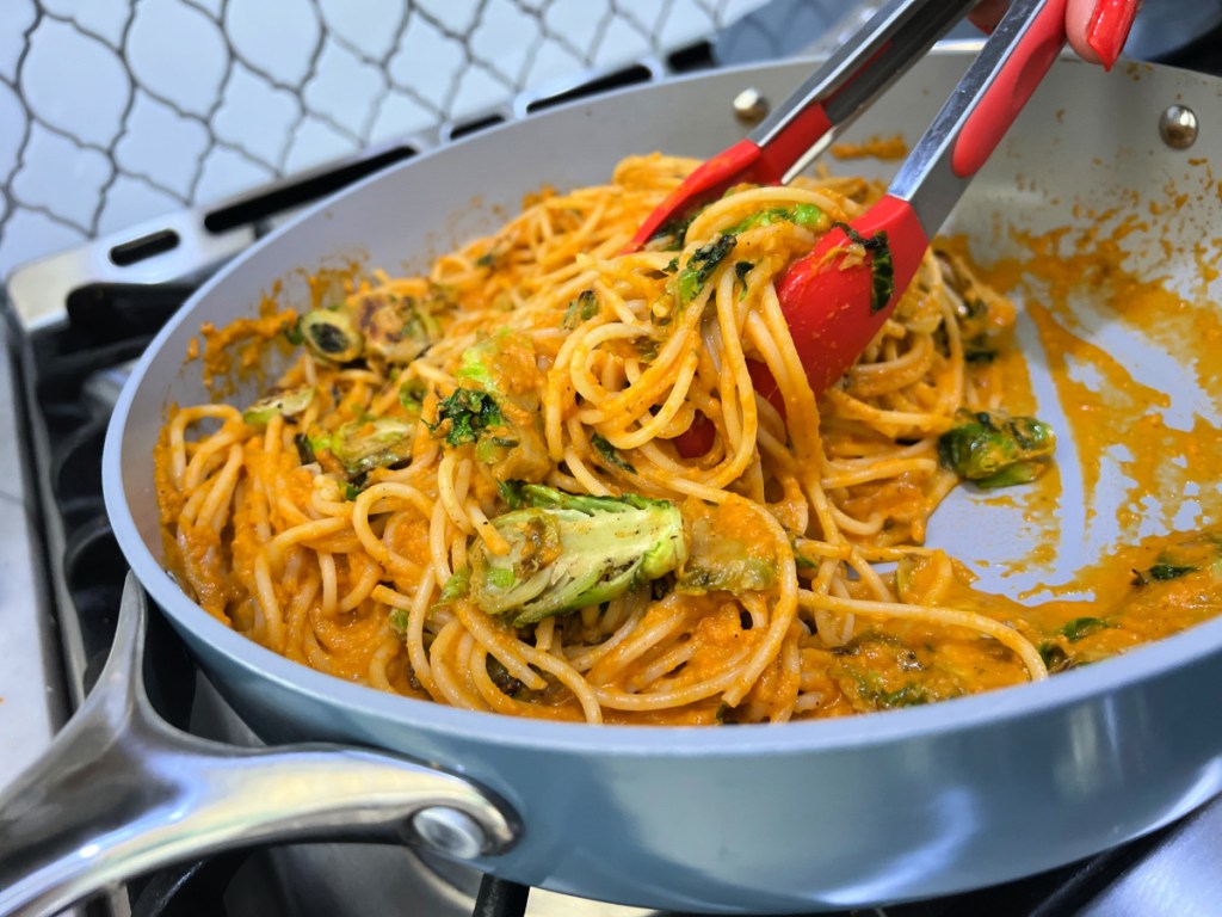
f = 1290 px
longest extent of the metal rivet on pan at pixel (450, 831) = 0.5 inches
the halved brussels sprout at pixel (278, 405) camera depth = 13.4 inches
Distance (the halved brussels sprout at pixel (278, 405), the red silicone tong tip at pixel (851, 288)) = 6.0 inches
